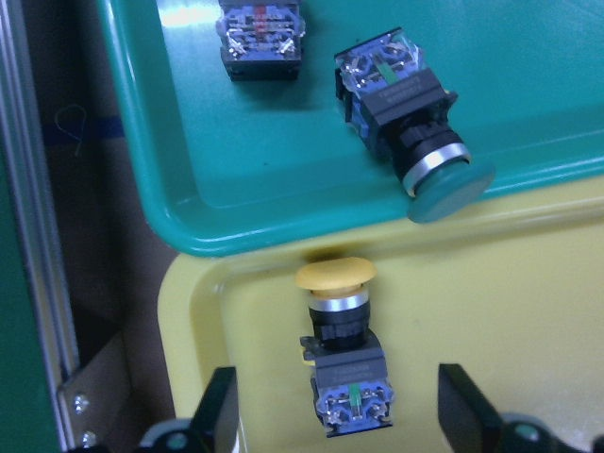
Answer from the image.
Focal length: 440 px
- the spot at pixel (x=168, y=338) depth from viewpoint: 0.193 m.
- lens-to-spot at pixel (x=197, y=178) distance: 0.211 m.
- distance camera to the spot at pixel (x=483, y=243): 0.230 m.
